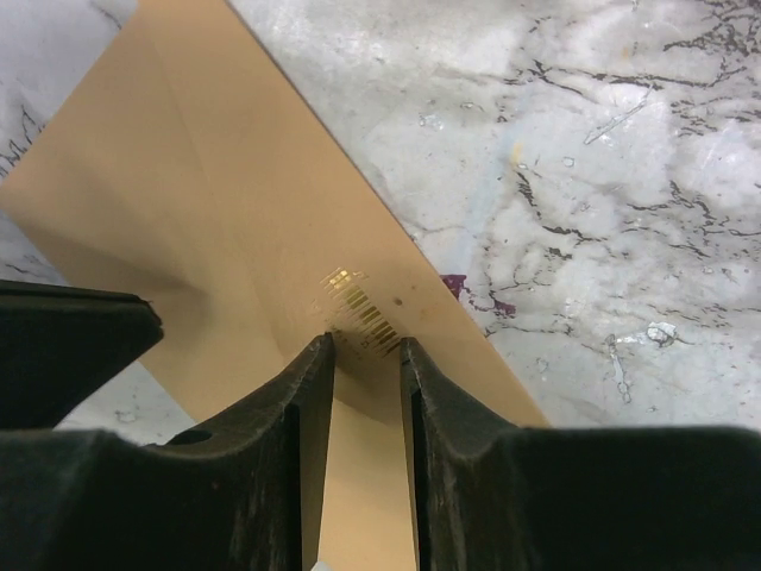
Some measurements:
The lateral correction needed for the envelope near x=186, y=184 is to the left.
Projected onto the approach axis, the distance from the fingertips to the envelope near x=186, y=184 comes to 3.8 centimeters.
